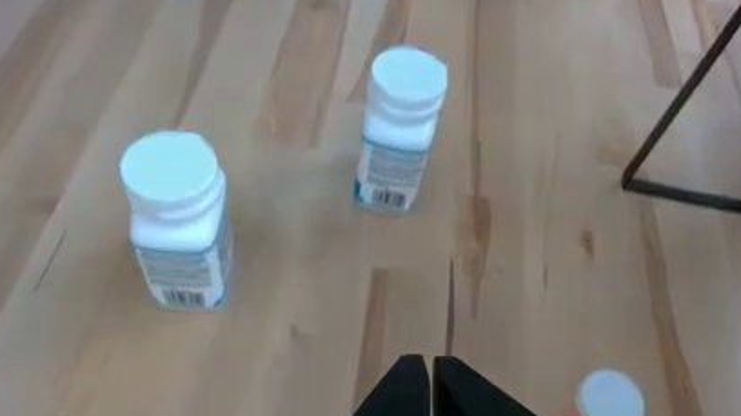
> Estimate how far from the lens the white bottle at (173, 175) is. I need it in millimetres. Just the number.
241
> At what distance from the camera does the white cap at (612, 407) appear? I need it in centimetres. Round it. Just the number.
23
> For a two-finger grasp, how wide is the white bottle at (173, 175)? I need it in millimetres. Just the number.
40
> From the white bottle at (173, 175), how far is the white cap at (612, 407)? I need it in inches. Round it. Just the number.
8
